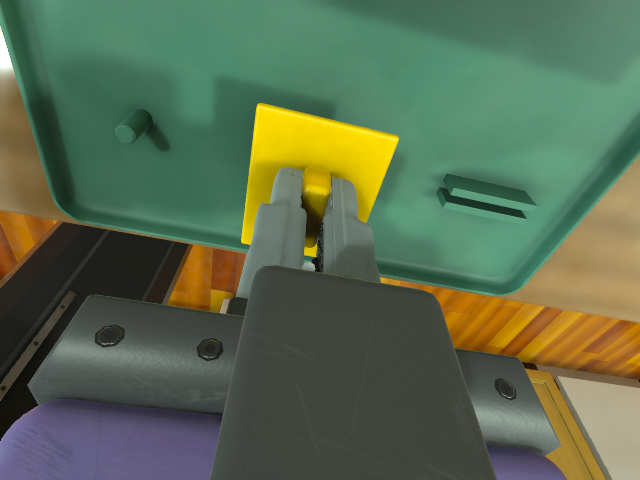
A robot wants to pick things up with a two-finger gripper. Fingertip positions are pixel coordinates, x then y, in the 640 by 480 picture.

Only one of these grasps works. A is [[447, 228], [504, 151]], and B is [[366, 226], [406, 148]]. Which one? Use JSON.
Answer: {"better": "A", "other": "misses"}

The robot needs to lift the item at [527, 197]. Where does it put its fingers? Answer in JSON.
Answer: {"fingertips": [[467, 220], [500, 167]]}

